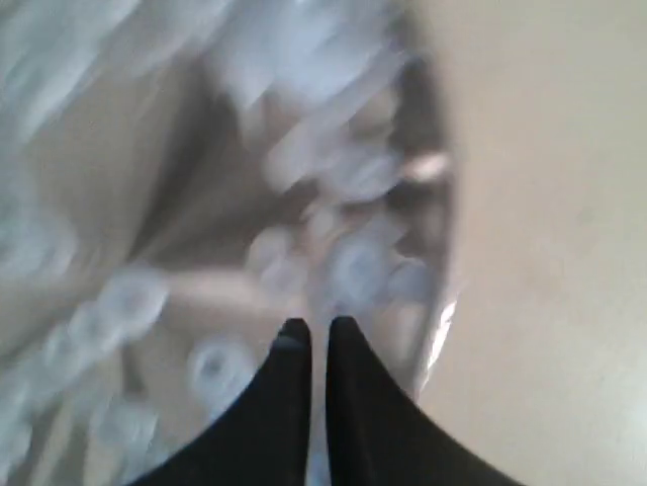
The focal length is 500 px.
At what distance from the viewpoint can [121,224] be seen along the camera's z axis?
0.142 meters

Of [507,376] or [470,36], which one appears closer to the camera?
[470,36]

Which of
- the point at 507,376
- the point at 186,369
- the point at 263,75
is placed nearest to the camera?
the point at 263,75

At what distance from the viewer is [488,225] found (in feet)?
0.525

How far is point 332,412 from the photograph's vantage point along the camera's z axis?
0.080m

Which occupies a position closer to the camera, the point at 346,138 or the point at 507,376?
the point at 346,138

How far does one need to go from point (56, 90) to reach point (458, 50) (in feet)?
0.359

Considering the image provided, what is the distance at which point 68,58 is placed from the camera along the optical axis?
0.415ft

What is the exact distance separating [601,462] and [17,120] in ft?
0.736

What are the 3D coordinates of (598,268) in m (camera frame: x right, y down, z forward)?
(0.094, 0.016, 0.170)

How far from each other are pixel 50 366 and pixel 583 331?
17.3 centimetres

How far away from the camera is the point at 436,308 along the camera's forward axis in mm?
162

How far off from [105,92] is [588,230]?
0.503 ft

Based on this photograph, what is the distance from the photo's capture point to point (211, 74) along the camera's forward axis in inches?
5.18

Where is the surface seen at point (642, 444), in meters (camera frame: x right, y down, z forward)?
(0.121, 0.084, 0.190)

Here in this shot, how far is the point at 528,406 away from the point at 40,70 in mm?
184

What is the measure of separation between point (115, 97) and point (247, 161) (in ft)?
0.123

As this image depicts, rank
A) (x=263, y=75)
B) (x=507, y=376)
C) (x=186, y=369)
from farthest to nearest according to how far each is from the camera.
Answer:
(x=507, y=376) > (x=186, y=369) > (x=263, y=75)

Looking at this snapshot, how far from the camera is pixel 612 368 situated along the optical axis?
0.180 m

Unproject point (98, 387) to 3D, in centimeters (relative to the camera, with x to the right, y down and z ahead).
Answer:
(-6.7, 4.9, 15.1)

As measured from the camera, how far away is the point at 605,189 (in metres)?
0.163

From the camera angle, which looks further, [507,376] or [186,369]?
[507,376]

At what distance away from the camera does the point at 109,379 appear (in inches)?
5.94
